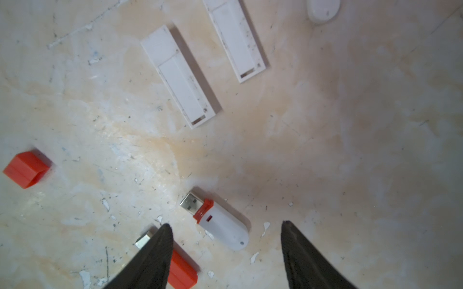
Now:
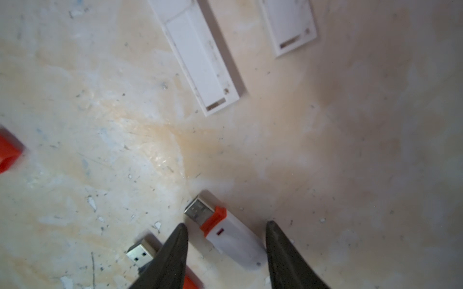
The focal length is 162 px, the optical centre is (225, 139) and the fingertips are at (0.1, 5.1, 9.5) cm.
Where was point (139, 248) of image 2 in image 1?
[145, 239]
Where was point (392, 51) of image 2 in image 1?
[324, 72]
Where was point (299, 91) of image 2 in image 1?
[260, 105]
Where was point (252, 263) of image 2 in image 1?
[237, 243]
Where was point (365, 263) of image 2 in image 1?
[330, 237]
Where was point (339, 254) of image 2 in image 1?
[308, 232]
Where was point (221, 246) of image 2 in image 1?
[211, 232]
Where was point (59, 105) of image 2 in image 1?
[80, 128]
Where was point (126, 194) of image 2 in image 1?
[133, 194]
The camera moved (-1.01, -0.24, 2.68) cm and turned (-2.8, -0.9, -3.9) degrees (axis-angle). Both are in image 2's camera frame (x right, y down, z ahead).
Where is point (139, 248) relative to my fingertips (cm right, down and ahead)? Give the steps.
Same point in image 1: (145, 239)
Lens distortion: small
Corrected for the turn = (145, 239) rotated by (2.8, 0.9, 3.9) degrees = (144, 222)
Parallax in y = 222 − 248 = -26 px
Pixels from centre = 222 − 139 = 83 px
Depth = (focal length × move down − pixels from centre × move ahead) ÷ parallax = (162 × (-0.24) − 83 × 2.68) ÷ (-26) = (-38.88 − 222.44) ÷ (-26) = -261.32 ÷ (-26) = 10.1 cm
Right of the camera ≈ -5.4 cm
Down from the camera ≈ 6.4 cm
From the fingertips = (right, down, depth) − fingertips = (-5.4, 6.4, 10.1) − (0.1, 5.1, 9.5) = (-5.5, 1.3, 0.6) cm
Would the fingertips close on that exact spot? no
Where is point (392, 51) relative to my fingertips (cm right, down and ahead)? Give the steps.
Same point in image 1: (324, 72)
Lens distortion: small
Corrected for the turn = (324, 72) rotated by (2.8, 0.9, 3.9) degrees = (334, 69)
Parallax in x = 334 − 392 = -58 px
Pixels from centre = 334 − 225 = 109 px
Depth = (focal length × move right − pixels from centre × move ahead) ÷ parallax = (162 × (-1.01) − 109 × 2.68) ÷ (-58) = (-163.62 − 292.12) ÷ (-58) = -455.74 ÷ (-58) = 7.9 cm
Right of the camera ≈ 8.1 cm
Down from the camera ≈ -4.0 cm
From the fingertips = (right, down, depth) − fingertips = (8.1, -4.0, 7.9) − (0.1, 5.1, 9.5) = (8.0, -9.1, -1.6) cm
Would the fingertips close on that exact spot? no
